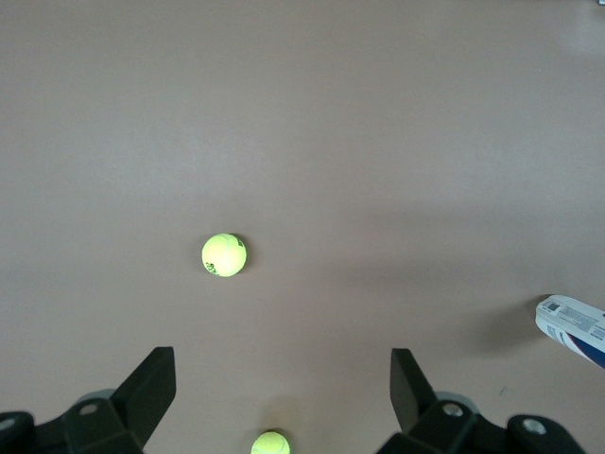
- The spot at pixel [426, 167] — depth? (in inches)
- 24 in.
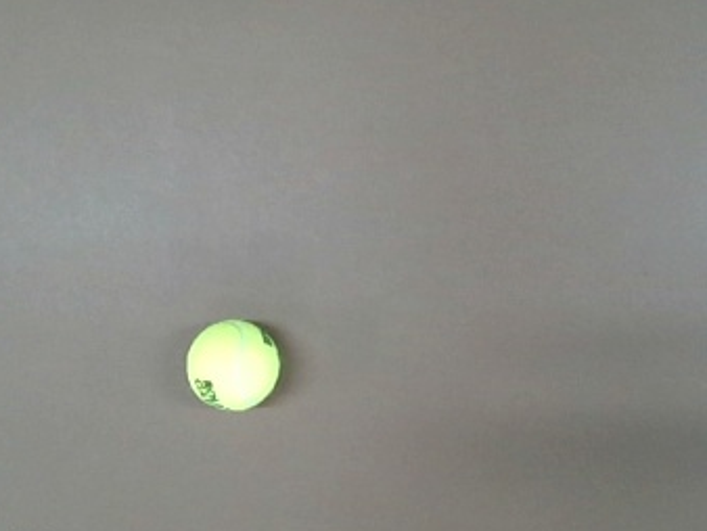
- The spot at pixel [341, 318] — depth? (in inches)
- 25 in.
